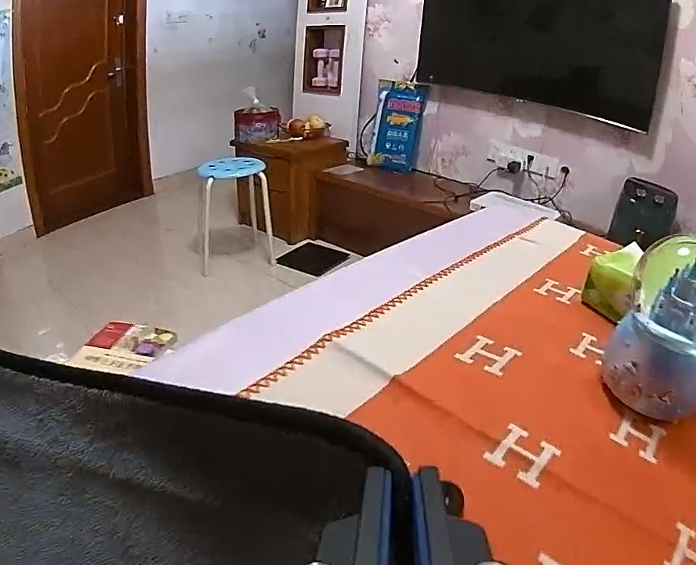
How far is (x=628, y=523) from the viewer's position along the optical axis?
248mm

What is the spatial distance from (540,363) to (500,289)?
137 mm

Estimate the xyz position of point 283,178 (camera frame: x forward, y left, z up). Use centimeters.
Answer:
(232.4, 32.2, 51.8)

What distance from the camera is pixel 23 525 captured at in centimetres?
15.1

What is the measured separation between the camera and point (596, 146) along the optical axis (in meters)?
1.764

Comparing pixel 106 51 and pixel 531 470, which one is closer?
pixel 531 470

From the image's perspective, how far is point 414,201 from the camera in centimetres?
202.0

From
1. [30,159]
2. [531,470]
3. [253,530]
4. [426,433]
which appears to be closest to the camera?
[253,530]

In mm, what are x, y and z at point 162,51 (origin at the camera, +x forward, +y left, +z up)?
(2966, 1339, 1678)

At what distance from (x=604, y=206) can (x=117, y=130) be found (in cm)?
307.0

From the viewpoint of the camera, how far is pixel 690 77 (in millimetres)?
1388

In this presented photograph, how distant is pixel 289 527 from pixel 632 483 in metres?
0.272

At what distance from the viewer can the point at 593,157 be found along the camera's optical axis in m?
1.789

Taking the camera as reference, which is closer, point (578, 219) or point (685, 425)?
point (685, 425)

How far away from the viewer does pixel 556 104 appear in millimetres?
1769

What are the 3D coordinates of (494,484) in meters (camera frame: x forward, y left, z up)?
(0.286, -0.096, -0.133)

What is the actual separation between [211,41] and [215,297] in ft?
7.517

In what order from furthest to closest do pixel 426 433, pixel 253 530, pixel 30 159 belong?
pixel 30 159, pixel 426 433, pixel 253 530

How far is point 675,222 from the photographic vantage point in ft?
5.262

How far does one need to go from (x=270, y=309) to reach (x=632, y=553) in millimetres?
383

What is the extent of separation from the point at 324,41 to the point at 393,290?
95.07 inches

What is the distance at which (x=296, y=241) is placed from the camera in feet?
8.057

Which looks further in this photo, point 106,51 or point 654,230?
point 106,51
